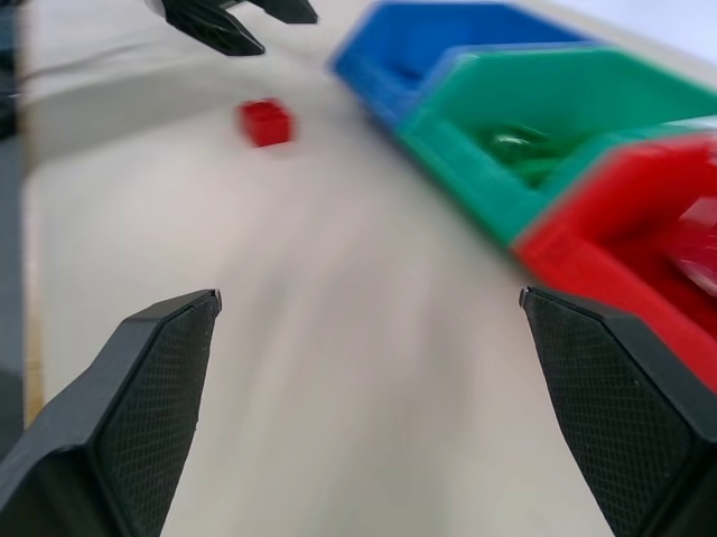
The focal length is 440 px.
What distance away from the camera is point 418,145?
0.276 metres

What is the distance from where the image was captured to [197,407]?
0.087m

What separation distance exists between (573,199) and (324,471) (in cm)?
16.0

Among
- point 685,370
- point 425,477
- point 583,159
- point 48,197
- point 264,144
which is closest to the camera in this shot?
point 685,370

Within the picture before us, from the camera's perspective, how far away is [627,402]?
0.217 ft

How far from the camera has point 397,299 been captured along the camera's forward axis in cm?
22.2

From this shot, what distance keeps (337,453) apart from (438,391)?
5.1 centimetres

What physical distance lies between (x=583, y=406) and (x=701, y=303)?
16.7 cm

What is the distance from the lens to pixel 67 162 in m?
0.281

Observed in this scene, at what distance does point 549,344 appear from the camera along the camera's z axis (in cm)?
9.0

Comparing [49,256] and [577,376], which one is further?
[49,256]

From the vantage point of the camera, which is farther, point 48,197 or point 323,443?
point 48,197

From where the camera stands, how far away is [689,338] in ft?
0.532

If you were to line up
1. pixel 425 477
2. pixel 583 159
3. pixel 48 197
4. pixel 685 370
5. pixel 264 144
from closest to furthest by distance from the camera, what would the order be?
pixel 685 370, pixel 425 477, pixel 583 159, pixel 48 197, pixel 264 144

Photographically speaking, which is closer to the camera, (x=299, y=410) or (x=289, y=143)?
(x=299, y=410)

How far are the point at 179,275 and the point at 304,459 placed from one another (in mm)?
111

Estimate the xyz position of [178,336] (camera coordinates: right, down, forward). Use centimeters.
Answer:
(-3.1, 1.2, 7.8)

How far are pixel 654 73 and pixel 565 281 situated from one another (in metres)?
0.196

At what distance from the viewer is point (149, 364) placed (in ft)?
0.218

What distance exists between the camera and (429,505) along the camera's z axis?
0.153 m

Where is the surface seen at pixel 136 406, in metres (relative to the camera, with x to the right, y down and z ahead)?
(-0.031, 0.020, 0.062)

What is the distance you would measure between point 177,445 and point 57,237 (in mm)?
205

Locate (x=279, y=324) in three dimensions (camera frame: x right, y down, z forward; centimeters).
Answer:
(-3.4, 2.7, 20.4)
